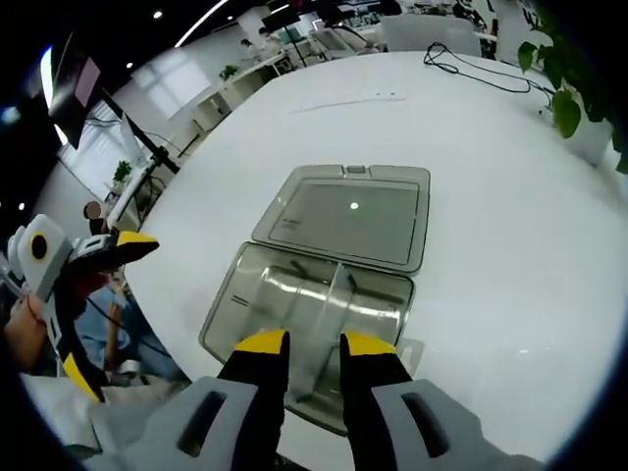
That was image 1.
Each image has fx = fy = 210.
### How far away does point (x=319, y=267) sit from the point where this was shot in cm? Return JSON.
{"estimate_cm": 17.9}

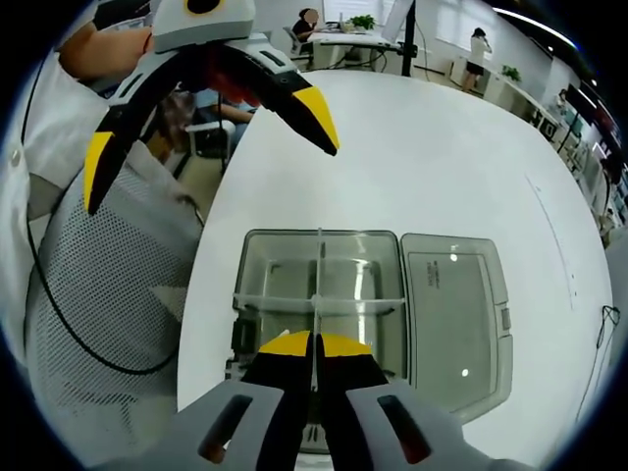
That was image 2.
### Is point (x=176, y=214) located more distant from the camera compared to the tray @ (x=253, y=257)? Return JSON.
{"estimate": true}

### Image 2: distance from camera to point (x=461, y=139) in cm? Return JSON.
{"estimate_cm": 28.5}

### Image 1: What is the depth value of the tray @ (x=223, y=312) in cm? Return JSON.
{"estimate_cm": 18.1}

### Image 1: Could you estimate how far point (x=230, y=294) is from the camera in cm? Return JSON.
{"estimate_cm": 18.8}

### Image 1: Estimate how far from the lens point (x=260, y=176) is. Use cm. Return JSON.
{"estimate_cm": 33.8}

